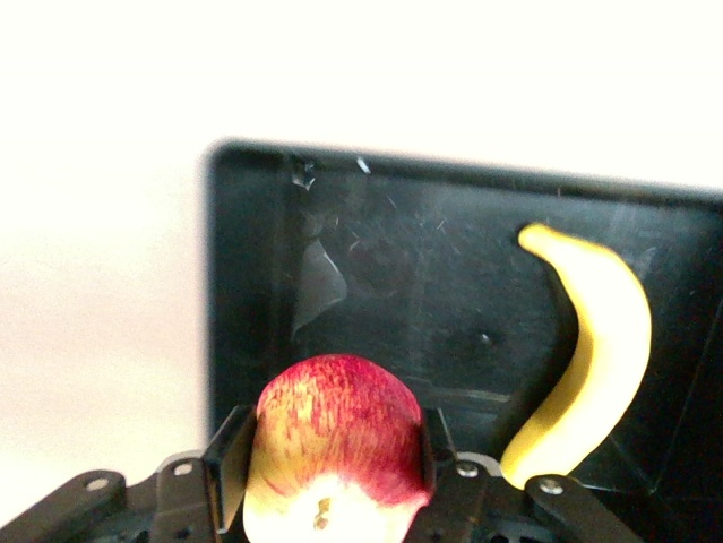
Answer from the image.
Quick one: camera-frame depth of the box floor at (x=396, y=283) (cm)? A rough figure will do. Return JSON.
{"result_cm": 30}

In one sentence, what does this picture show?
It shows an apple held between black gripper fingers over a black bin that has a yellow banana in it.

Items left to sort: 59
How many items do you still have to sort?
I still have 59 items to sort.

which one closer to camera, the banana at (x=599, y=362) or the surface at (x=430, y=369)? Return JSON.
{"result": "banana at (x=599, y=362)"}

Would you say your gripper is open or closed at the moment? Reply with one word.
Closed

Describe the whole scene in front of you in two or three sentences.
A red and yellow apple sits between my black gripper fingers at the bottom of the view. Behind it is a black bin with a yellow banana inside on the right. The surface around the bin is pale and very brightly lit.

